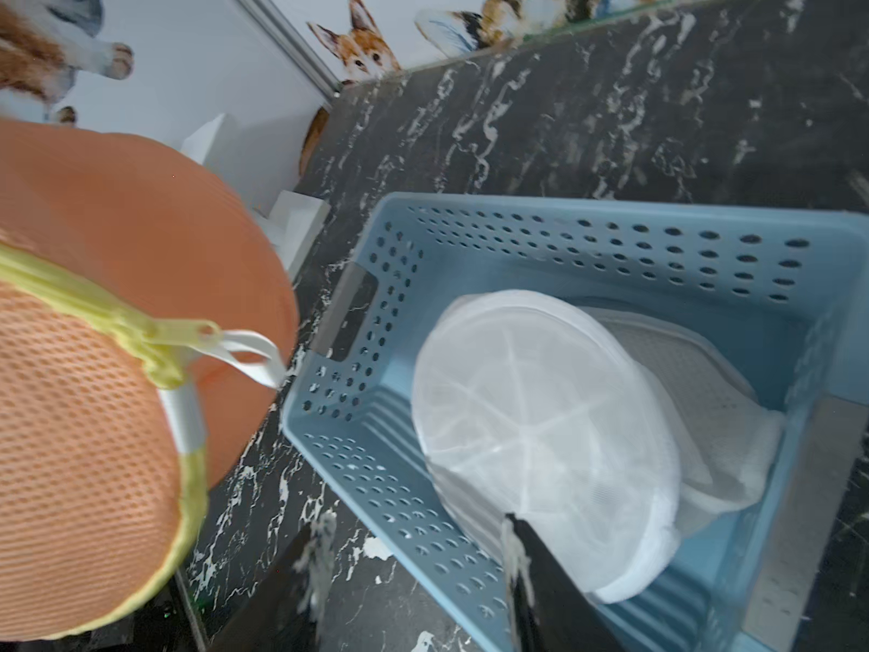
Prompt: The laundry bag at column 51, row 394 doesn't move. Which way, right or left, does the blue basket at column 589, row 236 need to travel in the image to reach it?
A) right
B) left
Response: B

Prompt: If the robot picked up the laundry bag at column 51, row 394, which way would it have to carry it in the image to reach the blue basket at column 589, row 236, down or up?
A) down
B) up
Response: B

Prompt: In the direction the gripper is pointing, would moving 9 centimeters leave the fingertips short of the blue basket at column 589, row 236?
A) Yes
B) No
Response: A

